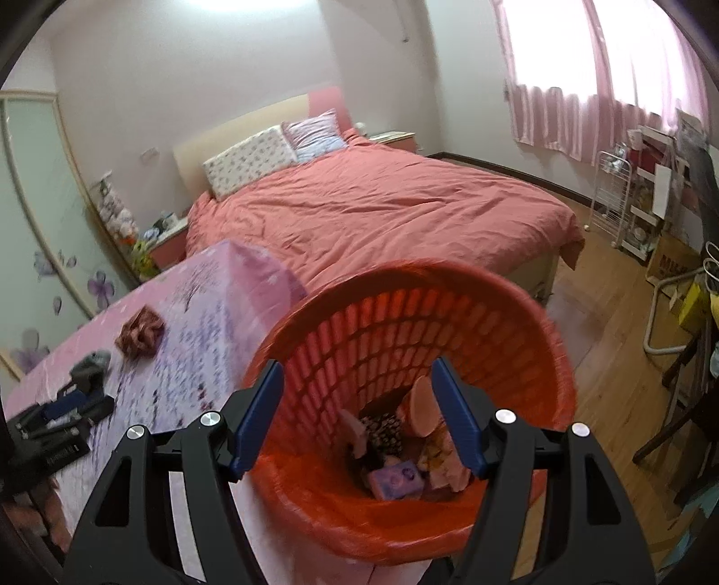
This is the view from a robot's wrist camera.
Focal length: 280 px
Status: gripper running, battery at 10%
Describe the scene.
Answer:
A gripper with blue pads is held over a large orange plastic basket with a few small items inside. To its left is a table with a patterned pink and white cover, and another gripper is partly visible at the left edge. Behind them are a bed with coral-pink bedding, a sliding wardrobe and a window with pink curtains.
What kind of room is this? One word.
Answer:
Bedroom
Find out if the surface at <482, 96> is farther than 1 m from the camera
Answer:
yep
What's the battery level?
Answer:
10%
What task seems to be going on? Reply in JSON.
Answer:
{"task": "moving small items between the table and the basket"}
